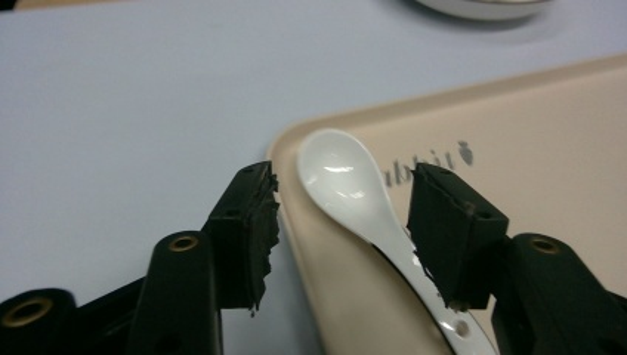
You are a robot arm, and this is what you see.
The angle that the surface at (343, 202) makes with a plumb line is 85 degrees.
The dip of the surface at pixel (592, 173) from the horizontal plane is 1 degree.
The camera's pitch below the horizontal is 53 degrees.
